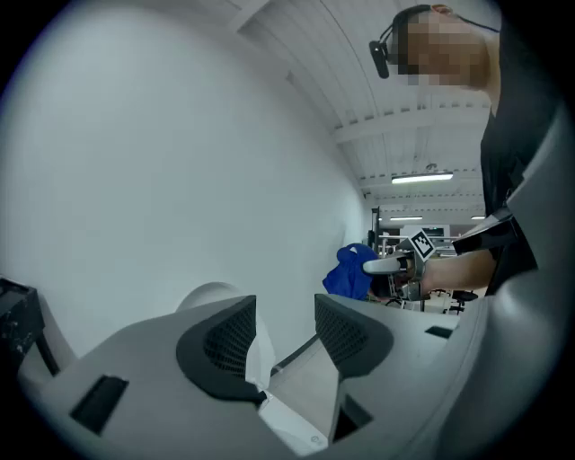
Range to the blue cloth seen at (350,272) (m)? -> 0.243 m
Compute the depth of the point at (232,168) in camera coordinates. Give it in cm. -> 59.2 cm
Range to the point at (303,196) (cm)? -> 106.3 cm
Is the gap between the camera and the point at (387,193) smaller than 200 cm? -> no
